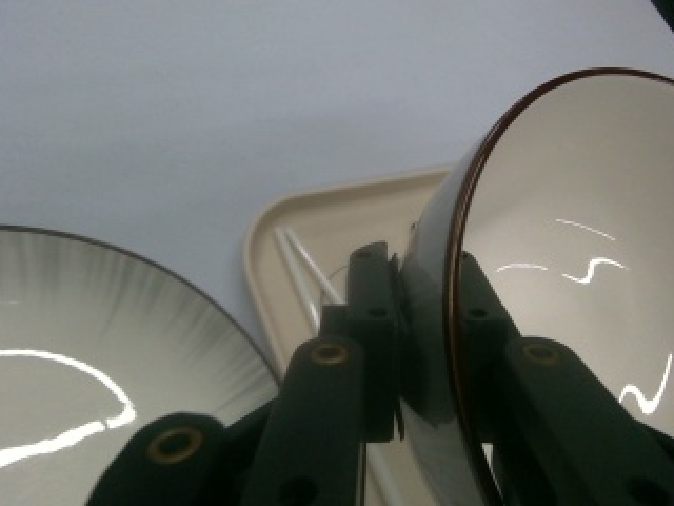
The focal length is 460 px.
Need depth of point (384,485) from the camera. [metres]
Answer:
~0.181 m
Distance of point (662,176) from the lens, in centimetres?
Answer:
~9.6 cm
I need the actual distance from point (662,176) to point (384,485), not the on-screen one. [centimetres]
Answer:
~14.9 cm
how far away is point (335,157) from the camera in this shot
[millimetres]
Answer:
~248 mm
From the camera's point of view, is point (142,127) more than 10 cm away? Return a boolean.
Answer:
true
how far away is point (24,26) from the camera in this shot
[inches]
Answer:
~8.4 in
